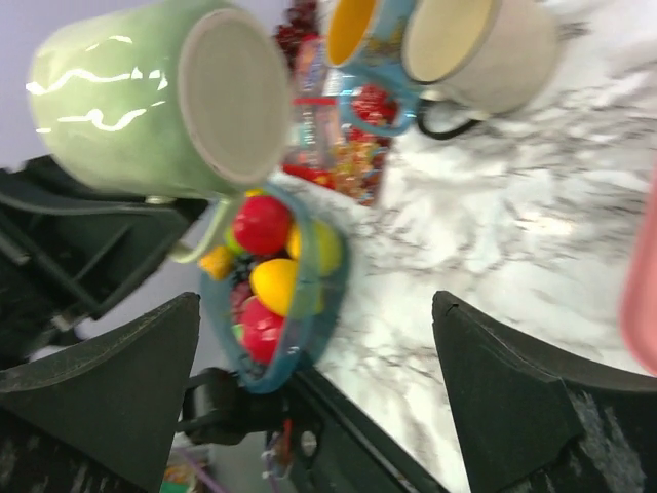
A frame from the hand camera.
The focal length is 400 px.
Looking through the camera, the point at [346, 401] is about 18.6 in away.
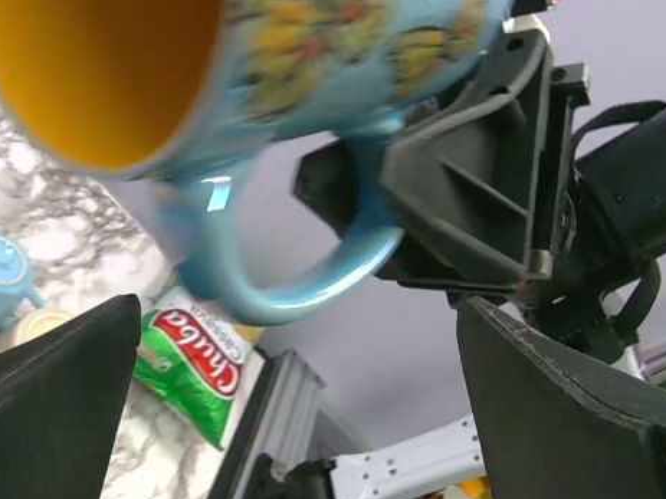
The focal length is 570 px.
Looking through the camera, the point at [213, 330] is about 26.6 in away.
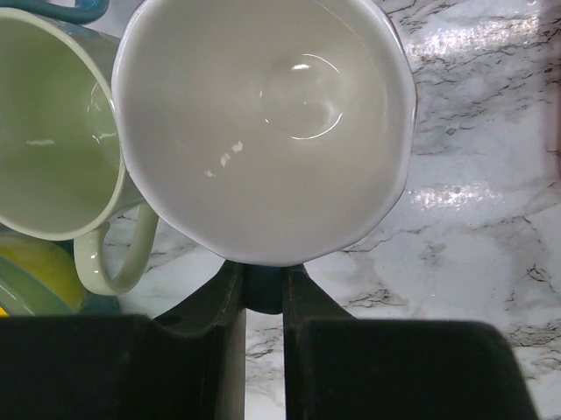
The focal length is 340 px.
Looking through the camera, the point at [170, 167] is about 4.2 in away.
